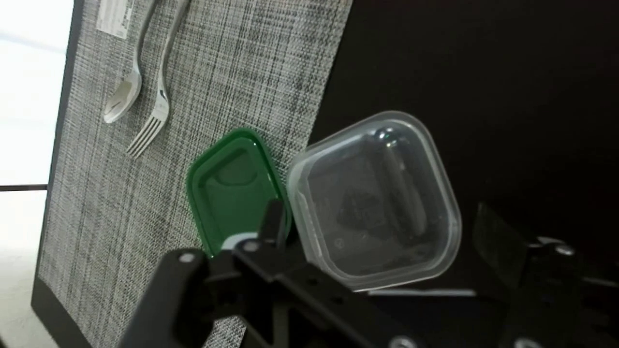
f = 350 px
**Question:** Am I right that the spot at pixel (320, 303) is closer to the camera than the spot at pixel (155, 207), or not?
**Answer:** Yep.

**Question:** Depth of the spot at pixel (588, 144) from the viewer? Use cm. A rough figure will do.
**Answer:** Roughly 15cm.

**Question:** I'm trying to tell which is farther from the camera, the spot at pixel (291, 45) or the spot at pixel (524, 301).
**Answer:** The spot at pixel (291, 45).

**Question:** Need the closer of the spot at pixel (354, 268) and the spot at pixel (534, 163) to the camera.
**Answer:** The spot at pixel (534, 163).

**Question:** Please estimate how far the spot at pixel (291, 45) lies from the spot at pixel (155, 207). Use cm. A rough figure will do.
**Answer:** Roughly 19cm.

